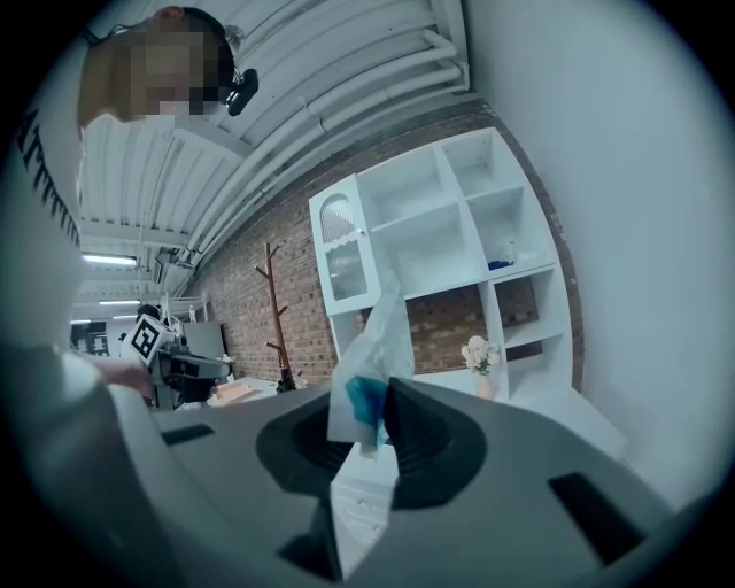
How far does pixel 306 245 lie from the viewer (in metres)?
1.286

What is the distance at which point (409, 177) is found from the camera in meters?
0.821

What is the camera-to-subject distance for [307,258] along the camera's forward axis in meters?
1.278

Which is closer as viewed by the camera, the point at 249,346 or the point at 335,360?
the point at 335,360

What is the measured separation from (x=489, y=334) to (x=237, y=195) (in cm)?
227.1

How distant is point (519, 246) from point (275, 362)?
1.972m

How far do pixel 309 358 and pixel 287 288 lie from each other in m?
0.601

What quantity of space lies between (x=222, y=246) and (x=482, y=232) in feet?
9.624

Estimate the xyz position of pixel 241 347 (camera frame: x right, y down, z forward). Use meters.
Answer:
(-1.551, 0.643, 1.702)

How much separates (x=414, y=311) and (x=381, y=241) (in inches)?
16.92

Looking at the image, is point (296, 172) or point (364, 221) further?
point (296, 172)

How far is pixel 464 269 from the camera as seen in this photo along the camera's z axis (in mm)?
800

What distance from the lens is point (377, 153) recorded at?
1.063 metres

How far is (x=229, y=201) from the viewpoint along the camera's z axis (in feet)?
4.397

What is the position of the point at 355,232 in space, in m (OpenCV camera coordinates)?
(-0.083, -0.268, 0.749)

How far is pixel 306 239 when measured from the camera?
4.219 ft

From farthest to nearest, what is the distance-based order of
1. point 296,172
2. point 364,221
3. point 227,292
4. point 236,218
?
point 227,292
point 236,218
point 296,172
point 364,221

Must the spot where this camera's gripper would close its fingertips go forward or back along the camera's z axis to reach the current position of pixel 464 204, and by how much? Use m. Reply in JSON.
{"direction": "forward", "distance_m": 0.483}

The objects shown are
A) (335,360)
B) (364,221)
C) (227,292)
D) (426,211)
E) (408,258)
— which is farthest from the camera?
(227,292)

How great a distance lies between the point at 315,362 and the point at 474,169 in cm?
165.1

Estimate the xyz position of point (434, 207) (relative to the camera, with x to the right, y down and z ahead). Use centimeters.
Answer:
(24.1, -34.0, 63.1)

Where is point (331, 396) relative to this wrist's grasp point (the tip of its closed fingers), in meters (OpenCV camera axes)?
(-0.014, -0.001, -0.028)

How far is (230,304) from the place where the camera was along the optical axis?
1796 mm

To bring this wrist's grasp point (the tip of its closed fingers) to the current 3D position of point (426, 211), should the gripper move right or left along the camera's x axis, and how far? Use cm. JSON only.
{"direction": "right", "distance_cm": 21.8}

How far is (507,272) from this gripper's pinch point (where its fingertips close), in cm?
66.2

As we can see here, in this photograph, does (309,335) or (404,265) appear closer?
(404,265)

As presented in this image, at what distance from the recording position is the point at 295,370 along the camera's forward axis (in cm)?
134.3
